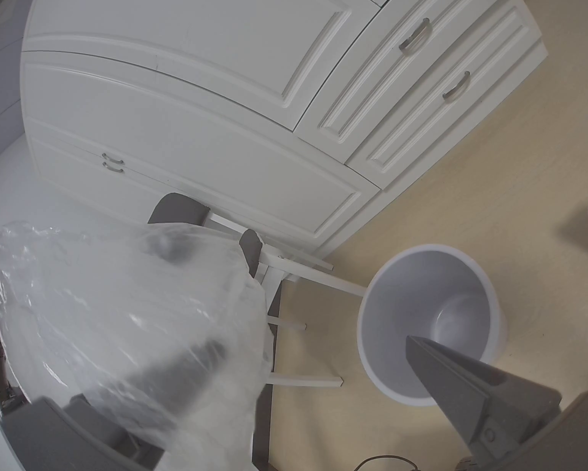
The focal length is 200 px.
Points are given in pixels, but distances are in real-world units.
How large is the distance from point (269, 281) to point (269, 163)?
379mm

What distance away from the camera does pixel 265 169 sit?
24.89 inches

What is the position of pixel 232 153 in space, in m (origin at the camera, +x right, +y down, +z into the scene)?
(-0.199, -0.259, 0.596)

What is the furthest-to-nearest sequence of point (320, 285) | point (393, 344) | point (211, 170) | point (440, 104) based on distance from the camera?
point (320, 285)
point (211, 170)
point (440, 104)
point (393, 344)

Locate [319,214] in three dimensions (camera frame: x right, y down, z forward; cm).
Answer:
(9.9, -8.3, 76.6)

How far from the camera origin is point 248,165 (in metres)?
0.63

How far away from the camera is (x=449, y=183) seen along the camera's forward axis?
0.48 meters

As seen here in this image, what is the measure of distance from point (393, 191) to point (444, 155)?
21.9 cm

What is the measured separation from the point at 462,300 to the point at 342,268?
529mm

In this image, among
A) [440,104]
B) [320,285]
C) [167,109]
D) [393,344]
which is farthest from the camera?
[320,285]

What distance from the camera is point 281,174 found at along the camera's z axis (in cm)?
64.6

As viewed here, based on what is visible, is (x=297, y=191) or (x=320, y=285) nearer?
(x=297, y=191)

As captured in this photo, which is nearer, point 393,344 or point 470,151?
point 393,344

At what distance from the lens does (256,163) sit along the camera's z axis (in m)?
0.62

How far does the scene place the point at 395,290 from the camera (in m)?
0.33

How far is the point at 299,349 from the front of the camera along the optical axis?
87.5 centimetres

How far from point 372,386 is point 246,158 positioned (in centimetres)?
79.2

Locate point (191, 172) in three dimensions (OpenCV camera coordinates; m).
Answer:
(-0.368, -0.223, 0.654)

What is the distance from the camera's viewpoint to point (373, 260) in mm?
676

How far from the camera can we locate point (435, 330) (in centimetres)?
36.1

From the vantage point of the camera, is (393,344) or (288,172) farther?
(288,172)

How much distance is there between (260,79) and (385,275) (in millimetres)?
541

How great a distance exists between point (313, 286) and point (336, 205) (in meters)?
0.46
